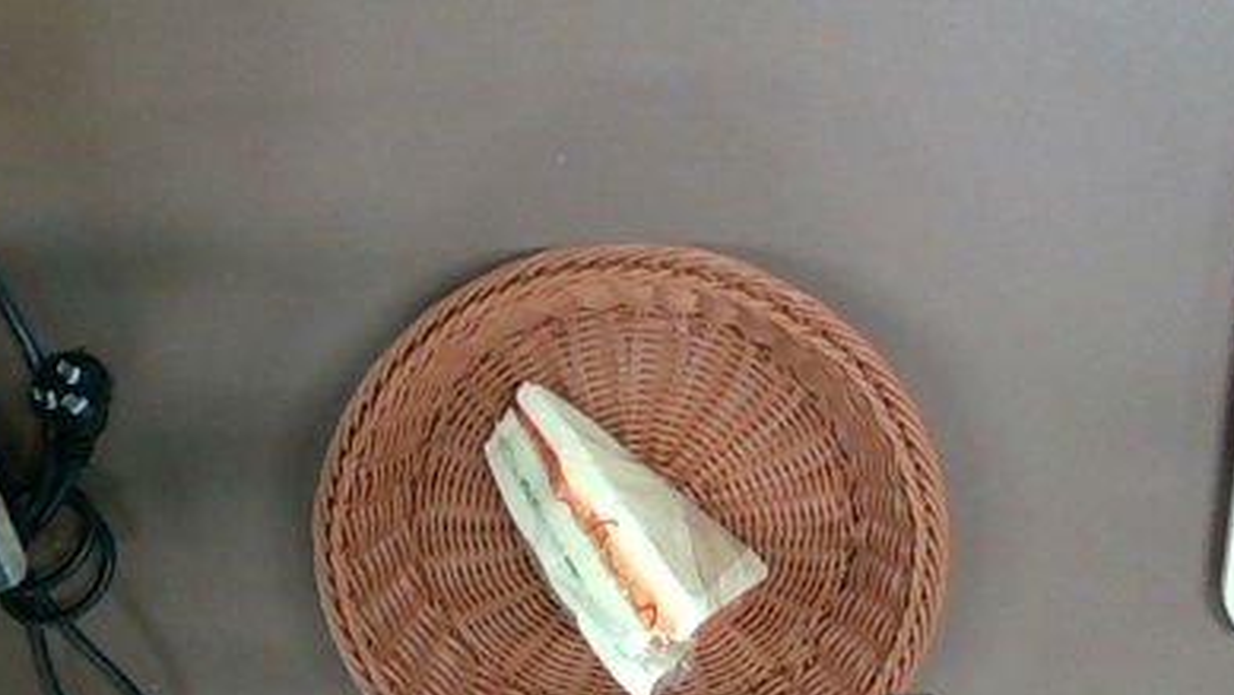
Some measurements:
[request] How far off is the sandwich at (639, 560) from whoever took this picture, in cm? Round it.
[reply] about 51 centimeters
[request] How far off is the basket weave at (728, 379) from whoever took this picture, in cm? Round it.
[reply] about 59 centimeters
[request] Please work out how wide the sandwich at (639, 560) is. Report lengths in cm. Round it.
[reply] about 7 centimeters
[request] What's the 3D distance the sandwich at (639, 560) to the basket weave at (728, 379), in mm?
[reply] about 110 millimeters
